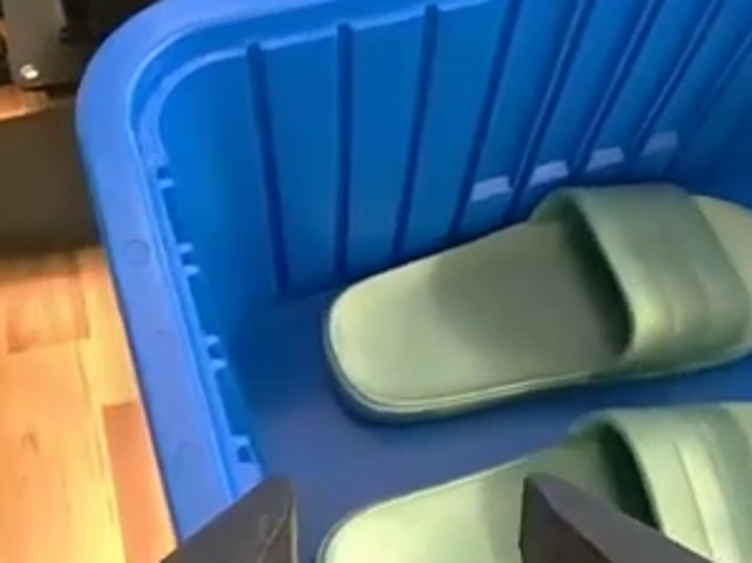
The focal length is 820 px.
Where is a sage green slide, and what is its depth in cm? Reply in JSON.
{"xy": [647, 280], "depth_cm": 38.2}
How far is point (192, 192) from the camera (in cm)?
30.0
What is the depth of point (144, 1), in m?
0.46
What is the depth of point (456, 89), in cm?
32.5
